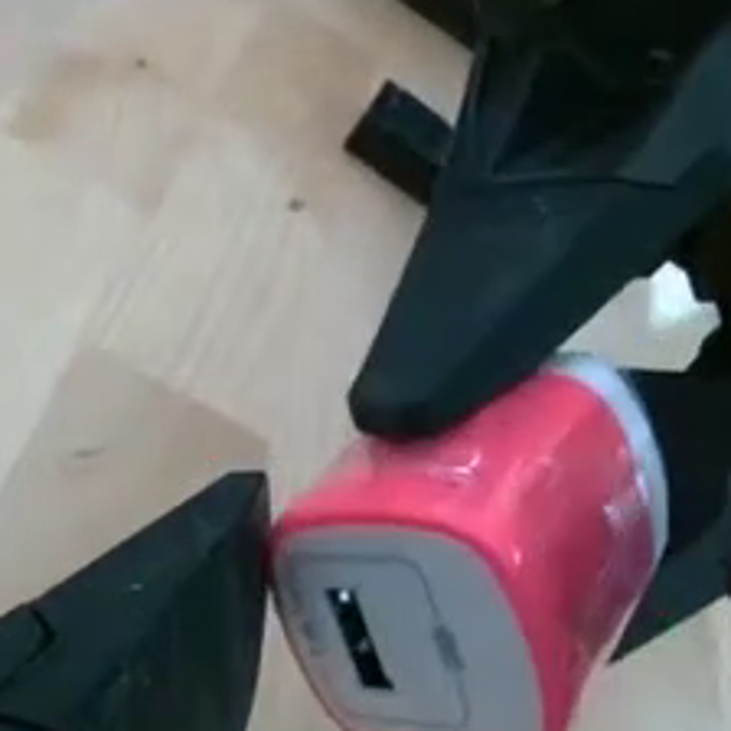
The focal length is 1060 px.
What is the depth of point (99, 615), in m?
0.073
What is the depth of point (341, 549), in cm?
9.6
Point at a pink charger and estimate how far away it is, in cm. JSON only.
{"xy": [471, 540], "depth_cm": 9.2}
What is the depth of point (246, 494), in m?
0.098
